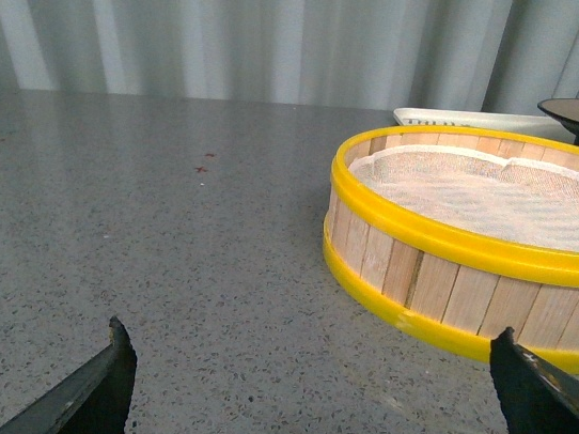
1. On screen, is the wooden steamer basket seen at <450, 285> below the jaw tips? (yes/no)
No
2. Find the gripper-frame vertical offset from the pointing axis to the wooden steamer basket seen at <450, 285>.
Down 45 mm
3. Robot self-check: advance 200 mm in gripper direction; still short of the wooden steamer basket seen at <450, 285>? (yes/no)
No
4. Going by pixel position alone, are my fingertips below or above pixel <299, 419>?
Above
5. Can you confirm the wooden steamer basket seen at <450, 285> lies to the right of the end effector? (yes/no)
Yes
